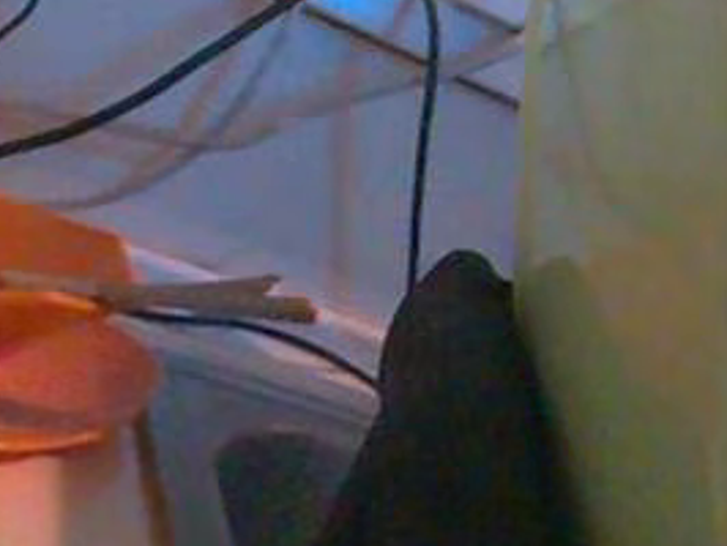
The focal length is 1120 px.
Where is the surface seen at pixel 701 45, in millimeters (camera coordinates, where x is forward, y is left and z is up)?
(61, -19, 13)

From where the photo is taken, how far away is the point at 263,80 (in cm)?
63.3

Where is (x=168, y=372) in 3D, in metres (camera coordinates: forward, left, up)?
(0.553, 0.096, -0.050)

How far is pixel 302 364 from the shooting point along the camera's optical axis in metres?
0.668

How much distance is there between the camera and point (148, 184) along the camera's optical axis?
636 millimetres

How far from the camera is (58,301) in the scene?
378mm

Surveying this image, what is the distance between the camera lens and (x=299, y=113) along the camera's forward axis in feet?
2.119

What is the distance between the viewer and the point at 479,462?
2.66 inches

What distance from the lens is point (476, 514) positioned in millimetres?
65

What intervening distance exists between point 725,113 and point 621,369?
0.017 m

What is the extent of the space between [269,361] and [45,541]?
0.303 metres

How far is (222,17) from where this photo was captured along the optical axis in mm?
613

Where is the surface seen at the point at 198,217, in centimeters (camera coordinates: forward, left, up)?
(64.9, 9.6, 3.1)

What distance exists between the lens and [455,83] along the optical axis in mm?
661
